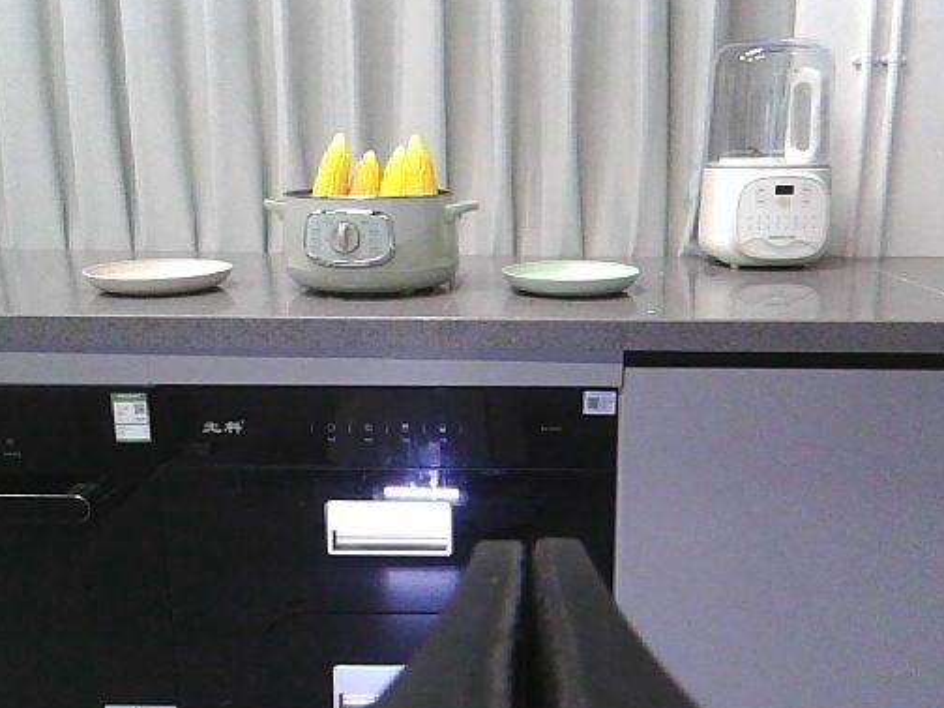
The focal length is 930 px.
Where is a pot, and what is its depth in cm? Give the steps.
Location: (351, 246)
Edges: (283, 242), (457, 242)
Span in pixels = 457 − 283 = 174 px
True span ≈ 23.3 cm
Distance from the camera = focal length × true span / span in pixels = 930 × 23.3 / 174 = 124.5 cm
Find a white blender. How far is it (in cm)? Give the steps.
Location: (767, 173)
Edges: (762, 264), (769, 41)
Span in pixels = √((769 − 762)² + (264 − 41)²) = 223 px
True span ≈ 35.7 cm
Distance from the camera = focal length × true span / span in pixels = 930 × 35.7 / 223 = 148.9 cm
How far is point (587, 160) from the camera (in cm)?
169.0
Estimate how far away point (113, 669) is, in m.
1.256
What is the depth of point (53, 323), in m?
1.124
